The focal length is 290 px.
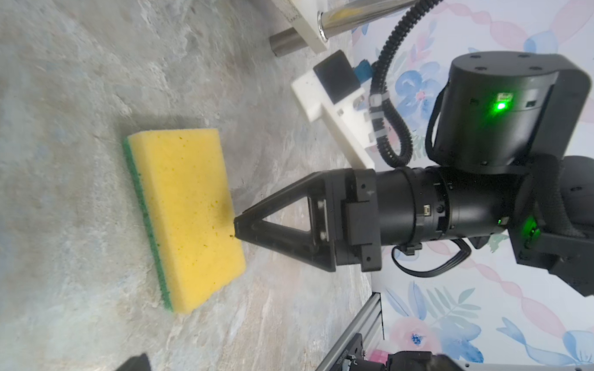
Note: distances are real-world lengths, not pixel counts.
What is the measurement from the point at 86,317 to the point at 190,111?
15.5 centimetres

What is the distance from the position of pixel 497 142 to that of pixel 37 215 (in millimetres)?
261

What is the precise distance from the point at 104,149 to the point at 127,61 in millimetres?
61

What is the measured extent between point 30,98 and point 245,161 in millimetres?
175

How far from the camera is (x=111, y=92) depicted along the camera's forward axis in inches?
7.27

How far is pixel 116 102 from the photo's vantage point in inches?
7.35

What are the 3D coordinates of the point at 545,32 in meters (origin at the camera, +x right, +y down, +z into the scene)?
(0.499, -0.285, 0.620)

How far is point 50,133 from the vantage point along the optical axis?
15.2 cm

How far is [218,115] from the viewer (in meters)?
0.27

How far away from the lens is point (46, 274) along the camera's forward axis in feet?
0.47

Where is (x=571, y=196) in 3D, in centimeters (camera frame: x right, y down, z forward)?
(18.4, 0.8, 20.1)

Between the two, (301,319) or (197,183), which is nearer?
(197,183)

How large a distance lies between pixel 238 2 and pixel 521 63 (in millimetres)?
264

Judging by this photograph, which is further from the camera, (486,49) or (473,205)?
(486,49)

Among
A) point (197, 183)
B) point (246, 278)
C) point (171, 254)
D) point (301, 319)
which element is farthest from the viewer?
point (301, 319)

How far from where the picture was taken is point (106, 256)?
16.9cm

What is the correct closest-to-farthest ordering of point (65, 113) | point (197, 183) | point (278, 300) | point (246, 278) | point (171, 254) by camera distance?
point (65, 113), point (171, 254), point (197, 183), point (246, 278), point (278, 300)

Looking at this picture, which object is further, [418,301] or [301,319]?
[418,301]

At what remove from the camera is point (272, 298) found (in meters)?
0.32

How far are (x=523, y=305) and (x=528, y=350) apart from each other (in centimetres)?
8.9

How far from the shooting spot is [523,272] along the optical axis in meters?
0.61

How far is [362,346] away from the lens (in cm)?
55.7

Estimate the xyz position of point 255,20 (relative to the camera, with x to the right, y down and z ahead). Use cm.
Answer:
(-4.8, -17.5, 34.4)
